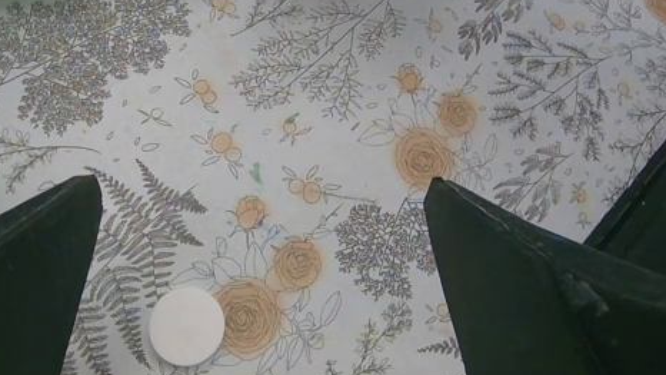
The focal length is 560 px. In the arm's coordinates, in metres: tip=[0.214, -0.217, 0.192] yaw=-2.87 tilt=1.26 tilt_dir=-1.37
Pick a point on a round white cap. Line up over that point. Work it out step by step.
Round white cap: pixel (186, 319)
Going straight down, the gripper lands at: (200, 271)
Offset right in the picture ≈ -0.006 m
Offset up in the picture ≈ -0.025 m
Picture right, in the arm's axes = (cos(yaw), sin(yaw)) = (cos(-2.87), sin(-2.87)) = (-0.963, -0.268)
Picture up, in the arm's axes = (-sin(yaw), cos(yaw)) = (0.268, -0.963)
Move = offset right × picture right + offset up × picture up = -0.006 × (-0.963, -0.268) + (-0.025) × (0.268, -0.963) = (-0.001, 0.026) m
Target = tip + move = (0.214, -0.217) + (-0.001, 0.026) = (0.213, -0.191) m
Length of the move = √((-0.001)² + 0.026²) = 0.026 m
Lined up before the move (within 0.02 m)? 0.026 ≥ 0.02, so no
